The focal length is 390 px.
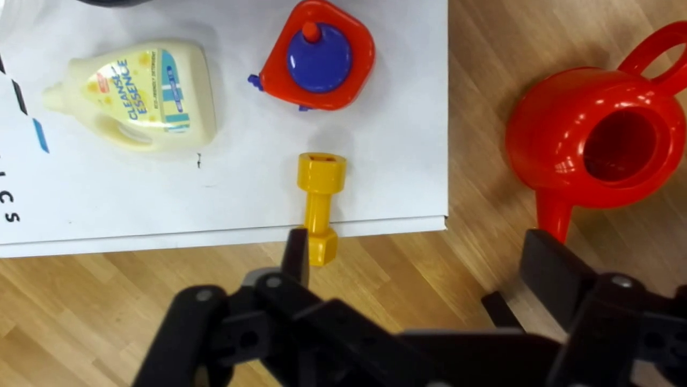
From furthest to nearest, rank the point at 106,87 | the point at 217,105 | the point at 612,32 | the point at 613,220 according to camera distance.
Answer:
the point at 613,220
the point at 612,32
the point at 217,105
the point at 106,87

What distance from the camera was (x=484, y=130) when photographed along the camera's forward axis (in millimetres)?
352

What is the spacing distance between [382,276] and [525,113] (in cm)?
19.9

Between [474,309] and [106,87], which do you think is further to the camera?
[474,309]

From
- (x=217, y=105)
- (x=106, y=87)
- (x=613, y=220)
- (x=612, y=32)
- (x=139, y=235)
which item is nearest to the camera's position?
(x=106, y=87)

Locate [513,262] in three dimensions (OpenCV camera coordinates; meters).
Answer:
(0.167, 0.066, 0.389)

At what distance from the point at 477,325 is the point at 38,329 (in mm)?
482

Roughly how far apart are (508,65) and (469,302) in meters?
0.23

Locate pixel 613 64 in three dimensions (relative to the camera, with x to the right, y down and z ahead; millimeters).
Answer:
(227, -111, 332)

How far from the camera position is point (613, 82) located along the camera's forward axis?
27.1 centimetres

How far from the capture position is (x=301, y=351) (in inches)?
3.79

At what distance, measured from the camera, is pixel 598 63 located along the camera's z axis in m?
0.33

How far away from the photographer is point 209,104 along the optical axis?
23.5 centimetres

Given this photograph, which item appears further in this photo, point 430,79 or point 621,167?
point 621,167

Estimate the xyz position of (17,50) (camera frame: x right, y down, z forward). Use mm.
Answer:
(-201, -89, 242)

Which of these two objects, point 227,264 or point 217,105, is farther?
point 227,264

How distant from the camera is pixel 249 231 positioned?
0.894ft

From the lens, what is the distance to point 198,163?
258mm

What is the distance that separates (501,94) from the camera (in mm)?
343

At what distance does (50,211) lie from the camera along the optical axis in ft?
0.90

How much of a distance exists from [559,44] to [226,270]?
373 millimetres

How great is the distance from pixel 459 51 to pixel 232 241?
9.48 inches

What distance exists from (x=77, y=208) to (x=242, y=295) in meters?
0.22
